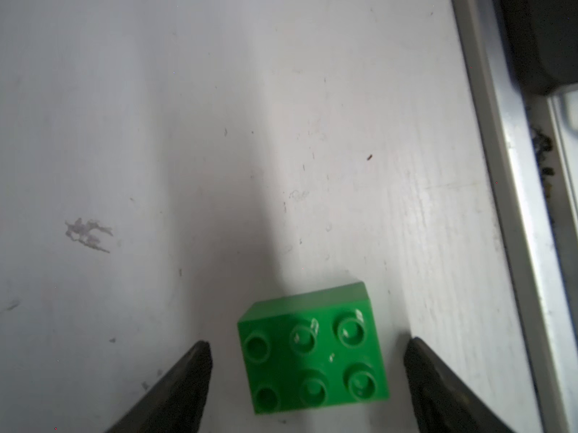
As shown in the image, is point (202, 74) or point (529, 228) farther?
point (202, 74)

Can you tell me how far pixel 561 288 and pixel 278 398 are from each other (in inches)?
4.13

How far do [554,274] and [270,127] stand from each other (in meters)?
0.117

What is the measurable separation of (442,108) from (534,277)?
66 mm

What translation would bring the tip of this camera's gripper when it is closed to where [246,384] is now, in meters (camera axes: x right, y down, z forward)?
(-0.024, 0.019, 0.011)

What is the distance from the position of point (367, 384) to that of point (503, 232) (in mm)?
71

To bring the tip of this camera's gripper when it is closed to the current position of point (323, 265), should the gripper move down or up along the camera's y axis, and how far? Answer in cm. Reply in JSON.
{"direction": "up", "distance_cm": 3.0}

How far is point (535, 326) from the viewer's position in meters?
0.083

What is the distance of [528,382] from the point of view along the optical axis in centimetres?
8.4

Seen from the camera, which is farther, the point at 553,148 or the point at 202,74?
the point at 202,74

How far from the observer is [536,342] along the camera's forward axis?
8.3 cm

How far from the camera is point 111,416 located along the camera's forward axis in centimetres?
12.2

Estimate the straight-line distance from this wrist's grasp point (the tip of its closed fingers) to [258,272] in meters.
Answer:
0.034

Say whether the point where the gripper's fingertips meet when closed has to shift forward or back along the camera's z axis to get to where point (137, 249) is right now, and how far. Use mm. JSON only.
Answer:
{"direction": "forward", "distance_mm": 21}

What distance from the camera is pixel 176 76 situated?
110 mm

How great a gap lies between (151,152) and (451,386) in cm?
13.8

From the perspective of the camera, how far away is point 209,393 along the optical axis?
0.111 m

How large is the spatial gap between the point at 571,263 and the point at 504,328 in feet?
0.103

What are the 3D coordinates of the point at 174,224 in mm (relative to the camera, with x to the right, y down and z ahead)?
(-51, 3, 113)

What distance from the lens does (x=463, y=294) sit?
88mm

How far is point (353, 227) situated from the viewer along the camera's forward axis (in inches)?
3.74

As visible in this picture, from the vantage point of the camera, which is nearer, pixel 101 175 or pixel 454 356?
pixel 454 356

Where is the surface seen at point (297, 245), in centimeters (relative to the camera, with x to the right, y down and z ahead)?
(0.4, 1.1, 10.0)

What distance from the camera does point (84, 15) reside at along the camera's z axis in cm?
12.0

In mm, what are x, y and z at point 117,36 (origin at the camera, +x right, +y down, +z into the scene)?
(-79, -78, 116)
